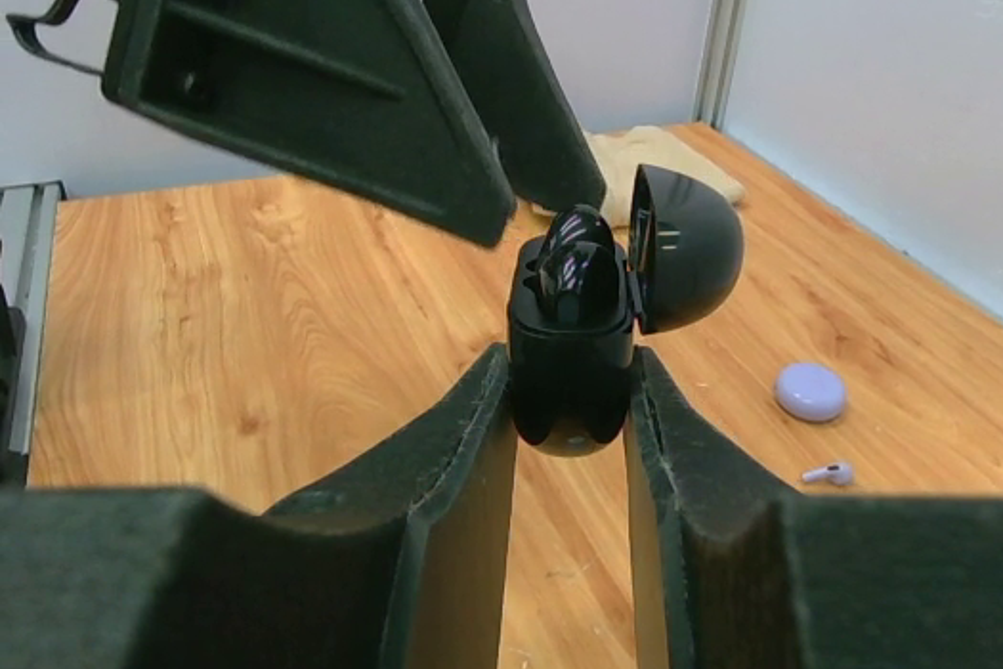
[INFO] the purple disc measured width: 4.8 cm
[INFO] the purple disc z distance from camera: 52.0 cm
